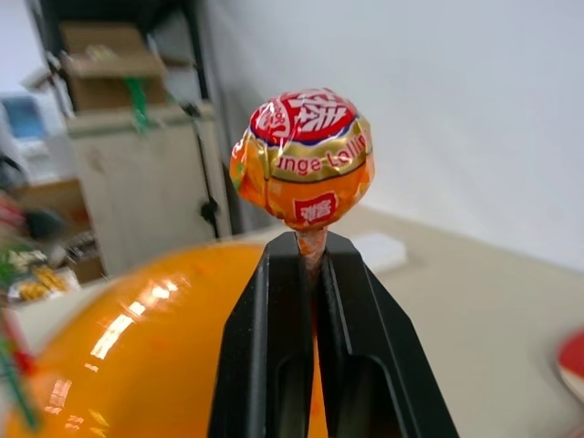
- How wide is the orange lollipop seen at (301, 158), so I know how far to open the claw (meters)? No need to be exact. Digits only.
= 0.03
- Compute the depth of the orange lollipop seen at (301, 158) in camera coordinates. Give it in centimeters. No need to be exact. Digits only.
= 7
